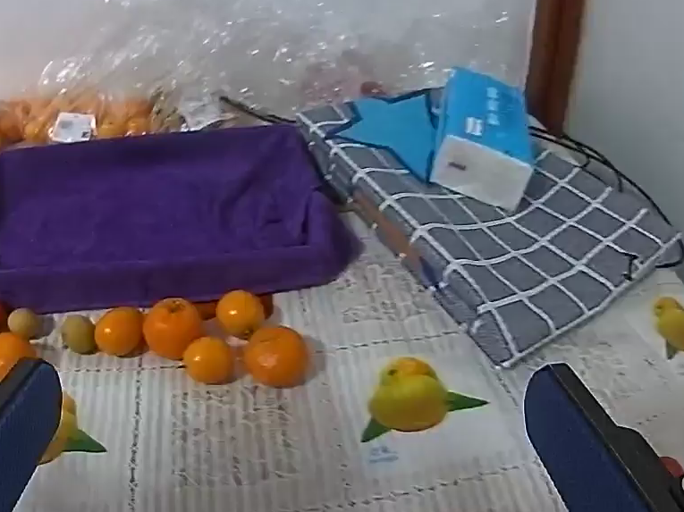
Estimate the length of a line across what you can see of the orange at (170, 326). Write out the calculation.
Real size ≈ 4.2 cm
Endpoints: (152, 349), (191, 303)
Apparent size = √((191 − 152)² + (349 − 303)²) = 60 px
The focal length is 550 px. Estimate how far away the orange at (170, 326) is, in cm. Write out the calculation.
Distance from the camera = focal length × real size ÷ apparent size = 550 × 4.2 ÷ 60 = 38.5 cm
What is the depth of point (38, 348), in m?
0.377
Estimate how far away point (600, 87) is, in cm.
65.7
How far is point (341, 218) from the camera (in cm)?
50.4
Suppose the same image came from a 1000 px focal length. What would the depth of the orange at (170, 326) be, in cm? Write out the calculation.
Distance from the camera = focal length × real size ÷ apparent size = 1000 × 4.2 ÷ 60 = 70.0 cm
